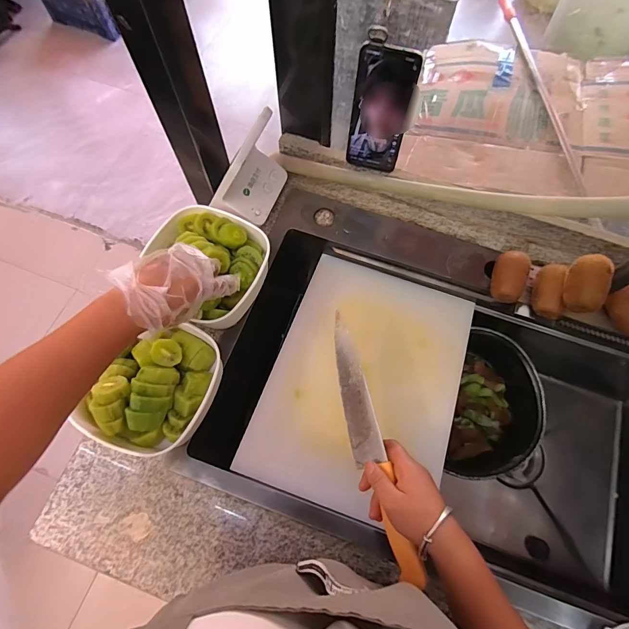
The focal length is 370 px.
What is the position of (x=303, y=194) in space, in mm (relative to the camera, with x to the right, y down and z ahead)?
(-18, -199, 620)

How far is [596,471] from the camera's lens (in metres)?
0.669

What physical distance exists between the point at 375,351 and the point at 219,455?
0.941ft

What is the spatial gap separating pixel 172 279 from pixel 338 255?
11.42 inches

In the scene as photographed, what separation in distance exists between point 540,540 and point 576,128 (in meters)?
0.978

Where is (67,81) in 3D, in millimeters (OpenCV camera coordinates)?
(-1164, -1101, 1806)

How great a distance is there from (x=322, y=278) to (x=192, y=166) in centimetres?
28.4

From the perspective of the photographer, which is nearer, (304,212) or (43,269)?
(304,212)

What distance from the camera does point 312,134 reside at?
606 millimetres

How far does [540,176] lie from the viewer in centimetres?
85.9

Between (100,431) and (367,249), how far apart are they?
44.1 cm

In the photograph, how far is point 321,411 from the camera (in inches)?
20.18

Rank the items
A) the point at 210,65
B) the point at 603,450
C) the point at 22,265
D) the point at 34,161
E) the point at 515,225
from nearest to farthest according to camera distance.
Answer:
1. the point at 515,225
2. the point at 603,450
3. the point at 22,265
4. the point at 34,161
5. the point at 210,65

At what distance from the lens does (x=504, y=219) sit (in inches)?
22.36

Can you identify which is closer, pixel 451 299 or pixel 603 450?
pixel 451 299

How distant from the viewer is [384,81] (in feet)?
1.545

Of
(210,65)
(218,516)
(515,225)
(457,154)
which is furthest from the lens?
(210,65)

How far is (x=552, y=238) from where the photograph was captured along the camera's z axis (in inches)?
22.07

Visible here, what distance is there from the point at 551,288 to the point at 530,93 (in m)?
0.757

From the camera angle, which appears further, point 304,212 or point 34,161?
point 34,161

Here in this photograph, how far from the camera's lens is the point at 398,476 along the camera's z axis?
1.287ft

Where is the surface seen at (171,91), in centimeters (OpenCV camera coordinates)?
(-18.9, -29.5, 50.3)

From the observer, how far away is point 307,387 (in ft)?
1.735
